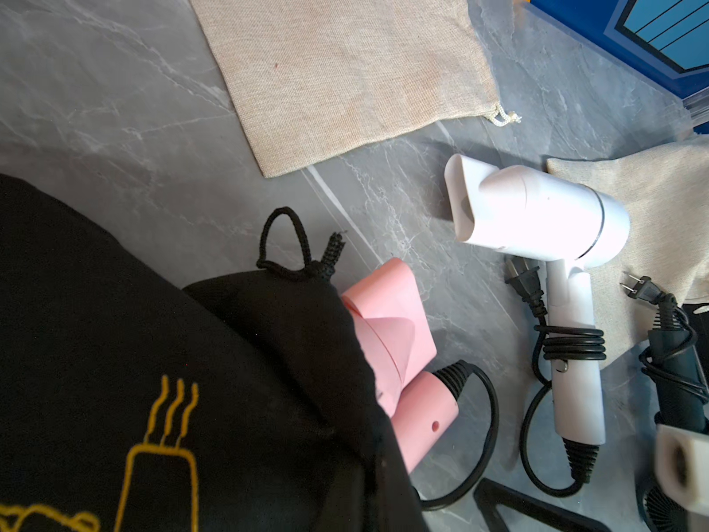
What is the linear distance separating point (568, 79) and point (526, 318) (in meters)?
0.301

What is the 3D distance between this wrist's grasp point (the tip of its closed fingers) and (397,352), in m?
0.058

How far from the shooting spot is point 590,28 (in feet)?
1.350

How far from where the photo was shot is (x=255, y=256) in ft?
0.619

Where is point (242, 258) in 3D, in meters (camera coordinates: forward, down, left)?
(0.186, -0.005, 0.068)

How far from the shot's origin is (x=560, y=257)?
238 mm

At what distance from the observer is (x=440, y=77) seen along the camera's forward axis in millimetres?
254

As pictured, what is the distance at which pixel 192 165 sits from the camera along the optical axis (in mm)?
182

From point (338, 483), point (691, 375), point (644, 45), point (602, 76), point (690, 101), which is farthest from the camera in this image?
point (690, 101)

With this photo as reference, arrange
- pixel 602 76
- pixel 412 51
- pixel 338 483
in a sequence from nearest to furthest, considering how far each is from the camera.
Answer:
pixel 338 483 → pixel 412 51 → pixel 602 76

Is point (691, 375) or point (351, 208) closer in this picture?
point (351, 208)

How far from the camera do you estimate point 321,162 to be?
0.699 feet

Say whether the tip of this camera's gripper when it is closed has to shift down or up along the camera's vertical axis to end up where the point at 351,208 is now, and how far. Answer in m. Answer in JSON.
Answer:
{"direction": "up", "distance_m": 0.088}

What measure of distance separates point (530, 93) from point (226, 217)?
1.129 ft

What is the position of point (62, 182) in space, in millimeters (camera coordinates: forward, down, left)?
(159, -40, 148)

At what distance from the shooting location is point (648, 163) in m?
0.346

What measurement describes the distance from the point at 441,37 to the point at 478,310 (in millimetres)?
236

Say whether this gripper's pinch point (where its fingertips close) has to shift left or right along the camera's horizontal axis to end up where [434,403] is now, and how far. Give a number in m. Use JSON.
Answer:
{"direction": "right", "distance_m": 0.043}

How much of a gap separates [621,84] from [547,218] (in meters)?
0.390

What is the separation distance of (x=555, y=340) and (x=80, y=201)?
32.5 cm

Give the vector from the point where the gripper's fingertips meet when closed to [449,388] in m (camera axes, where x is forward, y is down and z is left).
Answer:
(0.092, 0.024, -0.056)

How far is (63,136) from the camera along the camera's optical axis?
0.162 m

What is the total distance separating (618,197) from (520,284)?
232 mm

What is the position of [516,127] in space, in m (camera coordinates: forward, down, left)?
(0.303, -0.137, -0.171)

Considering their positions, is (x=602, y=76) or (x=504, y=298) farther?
(x=602, y=76)

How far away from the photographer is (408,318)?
166mm

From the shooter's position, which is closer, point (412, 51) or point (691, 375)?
point (412, 51)
